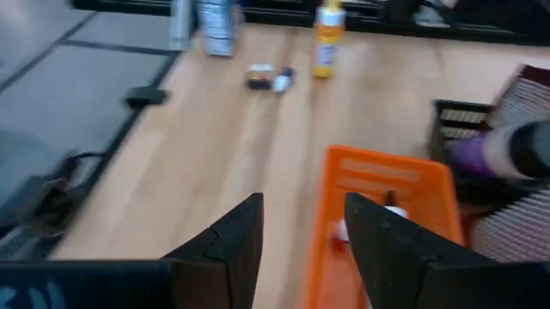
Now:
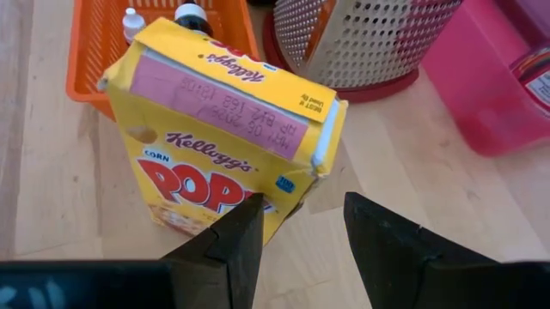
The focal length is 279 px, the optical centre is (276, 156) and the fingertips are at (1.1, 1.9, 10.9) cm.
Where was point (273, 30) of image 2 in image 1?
[473, 227]
